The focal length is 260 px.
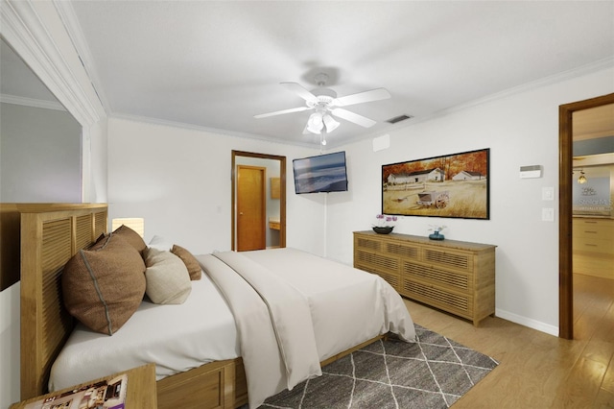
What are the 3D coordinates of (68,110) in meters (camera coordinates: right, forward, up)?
(-1.76, 1.88, 0.69)

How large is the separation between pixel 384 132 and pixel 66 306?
4.15 m

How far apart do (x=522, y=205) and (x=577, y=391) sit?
5.31ft

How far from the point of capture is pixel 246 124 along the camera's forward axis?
3865mm

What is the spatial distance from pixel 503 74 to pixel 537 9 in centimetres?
88

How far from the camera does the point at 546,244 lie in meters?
2.50

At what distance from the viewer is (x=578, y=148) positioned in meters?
4.34

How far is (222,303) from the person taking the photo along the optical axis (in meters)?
1.65

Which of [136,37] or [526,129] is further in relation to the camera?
[526,129]

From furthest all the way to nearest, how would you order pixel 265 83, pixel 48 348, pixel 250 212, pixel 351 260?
pixel 250 212
pixel 351 260
pixel 265 83
pixel 48 348

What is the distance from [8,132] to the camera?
108 cm

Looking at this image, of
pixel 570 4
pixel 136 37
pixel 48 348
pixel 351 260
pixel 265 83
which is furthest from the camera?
pixel 351 260

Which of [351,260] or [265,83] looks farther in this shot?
[351,260]

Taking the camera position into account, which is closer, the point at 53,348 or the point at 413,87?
the point at 53,348

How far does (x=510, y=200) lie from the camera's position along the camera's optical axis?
2748 millimetres

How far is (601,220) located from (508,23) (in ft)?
15.3

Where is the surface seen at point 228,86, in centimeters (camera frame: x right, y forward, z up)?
(-81, 264, 122)

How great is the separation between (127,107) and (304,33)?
2.63 metres

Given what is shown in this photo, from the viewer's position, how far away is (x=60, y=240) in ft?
4.26

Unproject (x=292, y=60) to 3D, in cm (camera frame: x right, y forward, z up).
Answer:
(-12, 213, 120)

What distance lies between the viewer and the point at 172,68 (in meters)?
2.29

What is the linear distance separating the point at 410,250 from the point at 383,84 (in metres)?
1.96

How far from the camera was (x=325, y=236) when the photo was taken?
5.39m
